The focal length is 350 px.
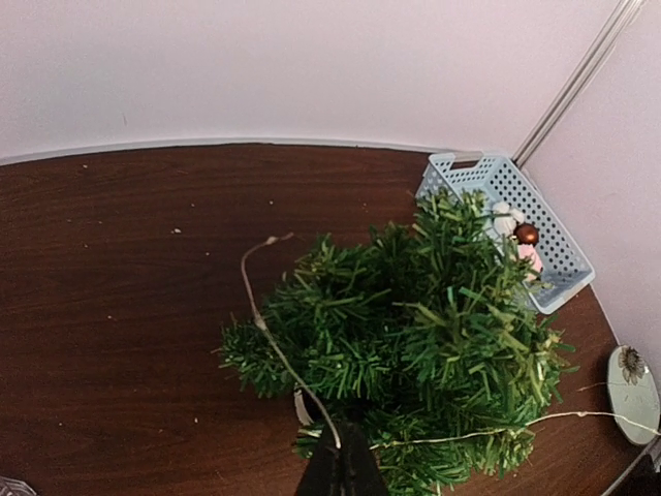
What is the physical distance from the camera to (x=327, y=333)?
15.4 cm

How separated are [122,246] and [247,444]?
283 mm

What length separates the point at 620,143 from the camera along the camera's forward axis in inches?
21.43

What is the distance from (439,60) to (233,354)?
1.875 ft

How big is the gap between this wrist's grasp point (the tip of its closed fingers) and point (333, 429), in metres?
0.01

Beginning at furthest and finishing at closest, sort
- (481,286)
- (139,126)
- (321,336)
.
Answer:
(139,126)
(321,336)
(481,286)

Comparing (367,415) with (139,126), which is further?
(139,126)

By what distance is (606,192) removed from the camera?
23.52 inches

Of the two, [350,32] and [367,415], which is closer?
[367,415]

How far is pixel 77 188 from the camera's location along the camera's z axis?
0.41 metres

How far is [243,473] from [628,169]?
840 mm

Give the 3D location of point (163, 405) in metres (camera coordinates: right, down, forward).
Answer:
(-0.179, 0.149, 0.301)

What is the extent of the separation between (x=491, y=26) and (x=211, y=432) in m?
0.72

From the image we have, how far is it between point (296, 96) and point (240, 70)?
10.8cm

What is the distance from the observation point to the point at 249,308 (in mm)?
389

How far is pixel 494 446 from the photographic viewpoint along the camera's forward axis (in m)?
0.14

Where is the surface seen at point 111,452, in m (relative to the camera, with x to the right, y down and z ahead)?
(-0.226, 0.191, 0.256)

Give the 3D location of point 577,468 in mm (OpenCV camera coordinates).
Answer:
(351, 309, 366)

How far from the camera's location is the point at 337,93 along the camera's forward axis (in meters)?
0.54

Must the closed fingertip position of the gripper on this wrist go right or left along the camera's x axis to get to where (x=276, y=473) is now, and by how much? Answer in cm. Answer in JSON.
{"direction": "left", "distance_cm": 6.4}

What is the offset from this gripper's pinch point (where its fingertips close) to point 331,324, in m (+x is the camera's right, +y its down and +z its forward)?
(-0.005, -0.023, 0.065)

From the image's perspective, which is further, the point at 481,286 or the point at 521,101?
the point at 521,101

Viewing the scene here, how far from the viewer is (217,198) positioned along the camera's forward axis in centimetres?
46.4

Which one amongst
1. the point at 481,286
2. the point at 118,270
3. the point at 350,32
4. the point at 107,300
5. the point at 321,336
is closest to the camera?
the point at 481,286

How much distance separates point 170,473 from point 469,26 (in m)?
0.74

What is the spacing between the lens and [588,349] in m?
0.50

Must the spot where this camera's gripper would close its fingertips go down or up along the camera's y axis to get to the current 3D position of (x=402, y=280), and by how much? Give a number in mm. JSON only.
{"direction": "up", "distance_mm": 42}
